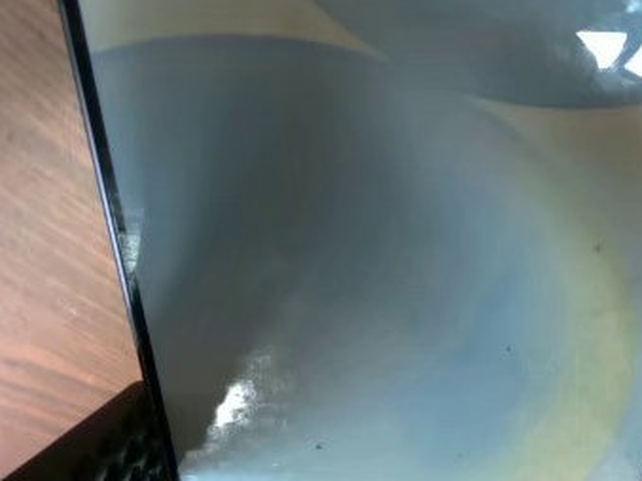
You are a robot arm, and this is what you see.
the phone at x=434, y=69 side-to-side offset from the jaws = Right by 5mm.
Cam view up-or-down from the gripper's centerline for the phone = Up.
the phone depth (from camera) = 65mm.
